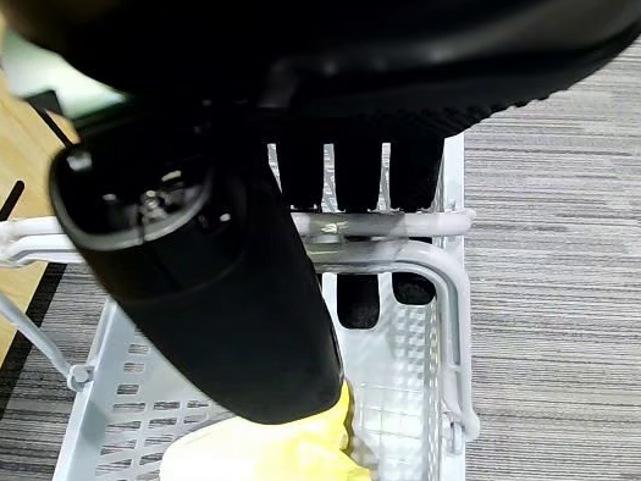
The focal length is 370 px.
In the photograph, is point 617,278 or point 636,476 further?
point 617,278

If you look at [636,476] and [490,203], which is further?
[490,203]

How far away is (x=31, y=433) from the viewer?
56.6 centimetres

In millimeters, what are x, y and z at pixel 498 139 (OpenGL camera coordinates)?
(410, 232, -850)

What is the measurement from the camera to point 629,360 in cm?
56.2

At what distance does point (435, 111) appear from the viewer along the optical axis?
6.3 cm

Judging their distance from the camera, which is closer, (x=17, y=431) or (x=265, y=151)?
(x=265, y=151)

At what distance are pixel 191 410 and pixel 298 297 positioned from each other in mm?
340

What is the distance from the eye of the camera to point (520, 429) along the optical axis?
0.52 metres

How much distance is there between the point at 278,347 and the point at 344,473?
313 millimetres

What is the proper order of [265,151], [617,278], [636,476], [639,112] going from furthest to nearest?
[639,112], [617,278], [636,476], [265,151]

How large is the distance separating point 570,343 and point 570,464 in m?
0.18

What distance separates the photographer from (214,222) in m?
0.05

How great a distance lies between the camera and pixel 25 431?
56.8cm

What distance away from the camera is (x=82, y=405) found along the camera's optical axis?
26.1 centimetres

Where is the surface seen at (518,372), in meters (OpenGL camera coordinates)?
(0.310, -0.208, -0.563)

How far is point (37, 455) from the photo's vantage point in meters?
0.55

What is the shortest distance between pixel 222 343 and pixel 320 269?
5.4cm

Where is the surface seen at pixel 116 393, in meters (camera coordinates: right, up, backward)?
(-0.158, -0.119, -0.285)

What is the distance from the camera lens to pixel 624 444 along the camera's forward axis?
19.63 inches

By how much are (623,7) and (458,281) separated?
78 millimetres

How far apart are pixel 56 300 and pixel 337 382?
0.78 metres

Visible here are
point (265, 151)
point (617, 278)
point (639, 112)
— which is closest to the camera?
point (265, 151)
